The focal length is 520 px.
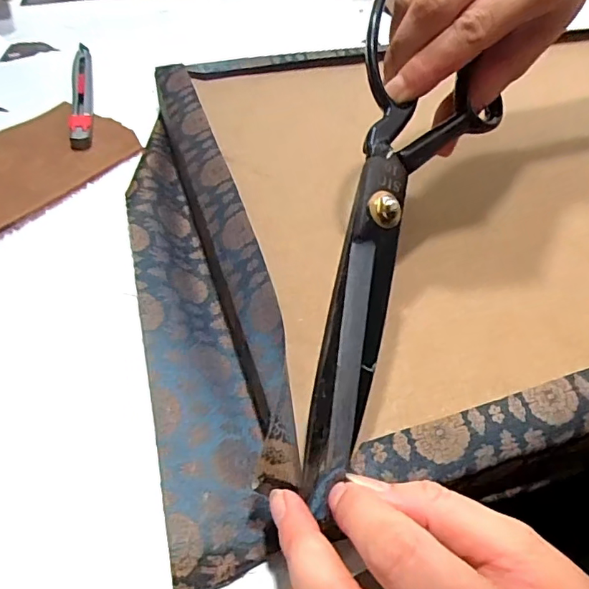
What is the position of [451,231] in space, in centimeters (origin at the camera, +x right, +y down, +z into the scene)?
(9.0, -3.6, 29.6)

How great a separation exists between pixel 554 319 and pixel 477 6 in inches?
5.96

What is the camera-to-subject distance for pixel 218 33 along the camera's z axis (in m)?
0.603

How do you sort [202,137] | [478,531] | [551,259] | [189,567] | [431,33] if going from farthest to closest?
[202,137], [551,259], [431,33], [189,567], [478,531]

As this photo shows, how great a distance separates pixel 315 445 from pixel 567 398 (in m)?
0.115

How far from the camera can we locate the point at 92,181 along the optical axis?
350 mm

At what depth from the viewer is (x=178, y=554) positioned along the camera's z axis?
0.196 m

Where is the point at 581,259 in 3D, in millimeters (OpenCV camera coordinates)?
(163, -20, 293)

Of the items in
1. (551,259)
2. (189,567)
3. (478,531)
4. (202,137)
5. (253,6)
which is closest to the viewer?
(478,531)

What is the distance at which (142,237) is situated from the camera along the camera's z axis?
29.0cm

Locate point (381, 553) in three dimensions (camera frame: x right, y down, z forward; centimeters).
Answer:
(2.3, 6.9, 13.7)

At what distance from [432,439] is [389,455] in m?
0.020

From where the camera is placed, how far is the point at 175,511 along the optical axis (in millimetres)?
205

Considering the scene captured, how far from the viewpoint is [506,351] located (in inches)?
9.68

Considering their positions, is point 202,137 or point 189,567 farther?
point 202,137

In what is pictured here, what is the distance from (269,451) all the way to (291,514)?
0.026 m

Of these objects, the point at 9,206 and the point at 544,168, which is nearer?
the point at 9,206

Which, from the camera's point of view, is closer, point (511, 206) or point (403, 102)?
point (403, 102)

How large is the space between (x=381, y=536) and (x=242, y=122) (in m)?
0.288

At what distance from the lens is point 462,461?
0.671ft

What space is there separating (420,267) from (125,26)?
1.544ft

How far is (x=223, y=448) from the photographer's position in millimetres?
226

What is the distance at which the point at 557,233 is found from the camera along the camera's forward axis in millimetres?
305
